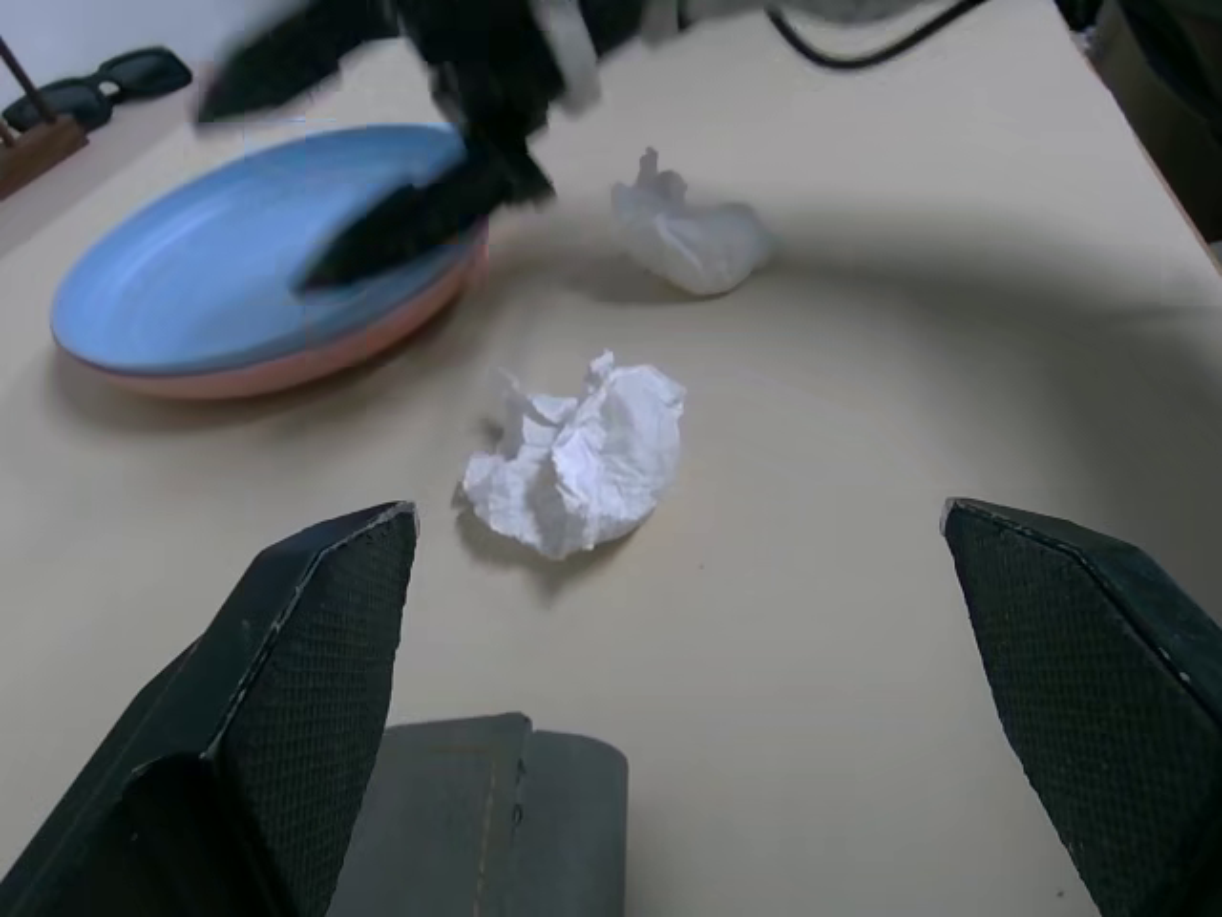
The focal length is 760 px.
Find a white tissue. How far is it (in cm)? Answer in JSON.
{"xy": [579, 469], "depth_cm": 21.2}
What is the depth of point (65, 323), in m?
0.306
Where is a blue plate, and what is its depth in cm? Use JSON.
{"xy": [184, 291], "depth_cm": 35.0}
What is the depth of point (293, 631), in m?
0.067
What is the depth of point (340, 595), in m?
0.077
